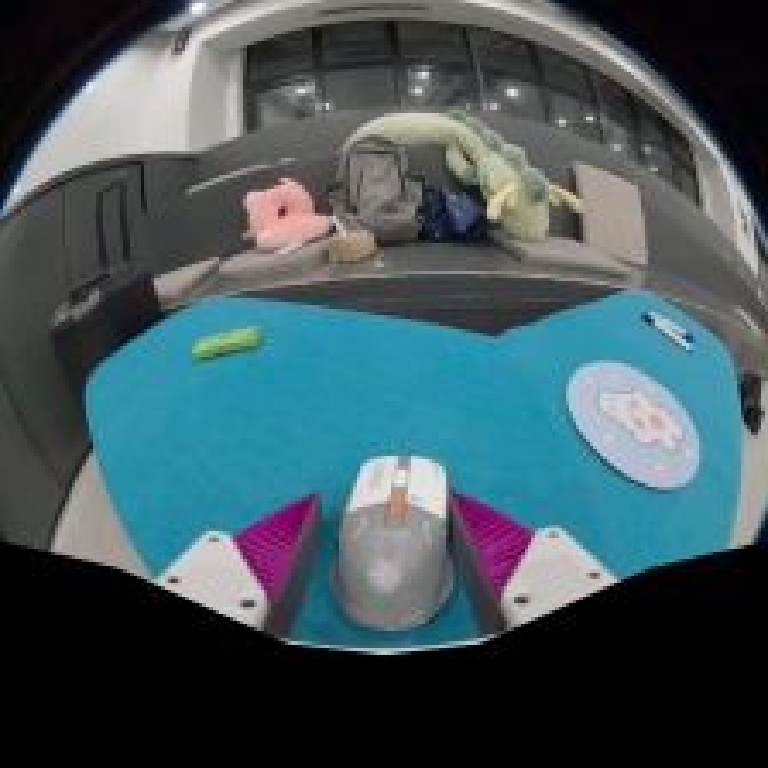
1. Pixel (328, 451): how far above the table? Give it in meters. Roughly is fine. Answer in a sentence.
It's 0.00 m up.
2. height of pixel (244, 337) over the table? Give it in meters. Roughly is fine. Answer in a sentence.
Its height is 0.02 m.
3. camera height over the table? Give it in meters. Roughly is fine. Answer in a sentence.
It's 0.19 m up.
